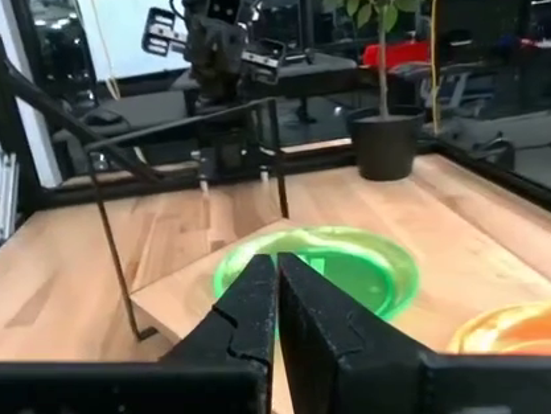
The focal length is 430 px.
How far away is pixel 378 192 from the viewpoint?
658mm

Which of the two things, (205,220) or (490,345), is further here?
(205,220)

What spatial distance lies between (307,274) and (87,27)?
3.672 m

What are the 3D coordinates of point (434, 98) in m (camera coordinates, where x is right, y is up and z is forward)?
(1.047, 0.725, 2.944)

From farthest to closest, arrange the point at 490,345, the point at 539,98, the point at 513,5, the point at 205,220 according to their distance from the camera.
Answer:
the point at 539,98, the point at 513,5, the point at 205,220, the point at 490,345

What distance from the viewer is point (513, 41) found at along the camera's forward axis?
236.9 centimetres

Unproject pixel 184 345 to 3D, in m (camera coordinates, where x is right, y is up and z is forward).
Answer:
(-0.013, -0.020, 0.062)

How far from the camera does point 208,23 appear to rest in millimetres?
525

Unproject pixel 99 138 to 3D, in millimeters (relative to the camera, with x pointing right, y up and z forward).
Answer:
(-303, 119, 709)

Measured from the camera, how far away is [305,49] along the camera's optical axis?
119.0 centimetres

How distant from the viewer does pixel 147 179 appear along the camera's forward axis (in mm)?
754

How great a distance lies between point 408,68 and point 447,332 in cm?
254.4

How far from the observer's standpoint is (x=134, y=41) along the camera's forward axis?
10.708 feet

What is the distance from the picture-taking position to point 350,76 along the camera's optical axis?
1095mm

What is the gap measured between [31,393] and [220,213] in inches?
24.04

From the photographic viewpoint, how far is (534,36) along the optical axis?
97.71 inches

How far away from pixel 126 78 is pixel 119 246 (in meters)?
3.150

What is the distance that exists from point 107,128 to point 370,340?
111.8 centimetres

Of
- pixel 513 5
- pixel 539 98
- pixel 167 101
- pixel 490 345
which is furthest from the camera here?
pixel 539 98

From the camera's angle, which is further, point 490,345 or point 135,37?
point 135,37

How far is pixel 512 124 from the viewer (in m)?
4.076

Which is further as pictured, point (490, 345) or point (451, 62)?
point (451, 62)

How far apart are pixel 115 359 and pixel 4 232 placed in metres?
0.407
